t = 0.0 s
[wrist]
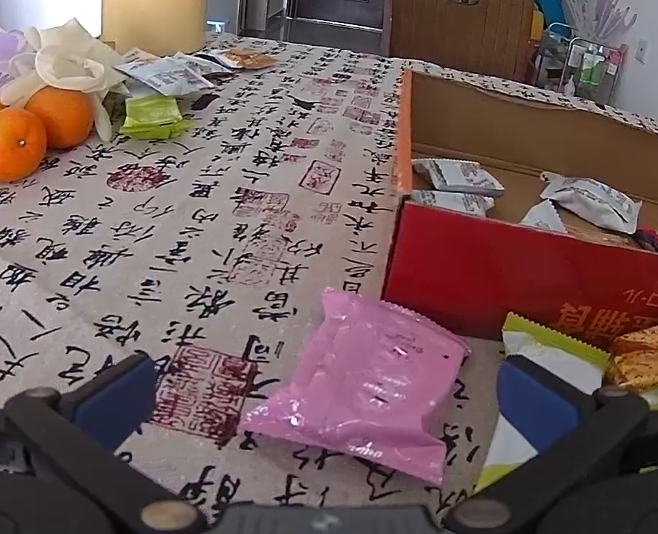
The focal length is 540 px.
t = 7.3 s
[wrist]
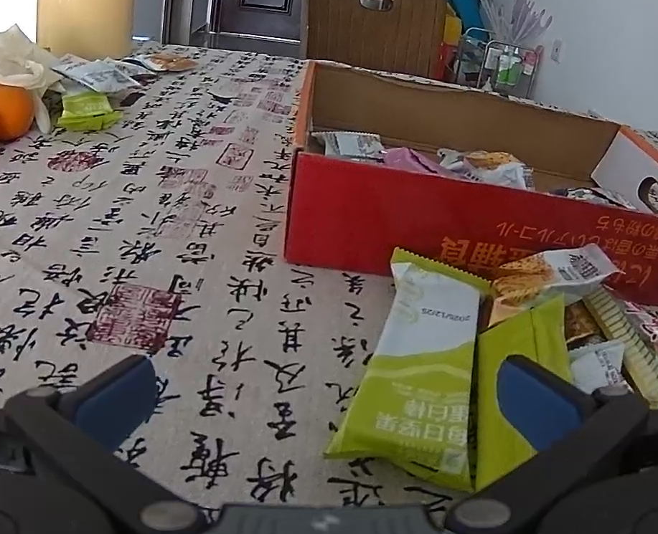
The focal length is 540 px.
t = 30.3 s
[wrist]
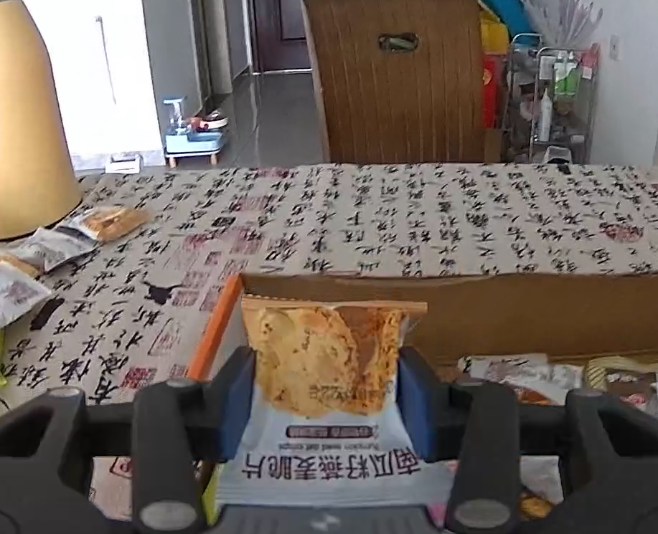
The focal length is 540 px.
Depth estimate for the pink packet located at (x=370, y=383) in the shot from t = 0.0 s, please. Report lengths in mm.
206 mm
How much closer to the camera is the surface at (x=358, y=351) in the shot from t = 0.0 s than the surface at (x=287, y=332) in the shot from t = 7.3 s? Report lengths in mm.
44 mm
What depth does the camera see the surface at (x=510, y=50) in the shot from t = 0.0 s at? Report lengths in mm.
1181 mm
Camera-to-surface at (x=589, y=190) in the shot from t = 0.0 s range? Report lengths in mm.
379 mm
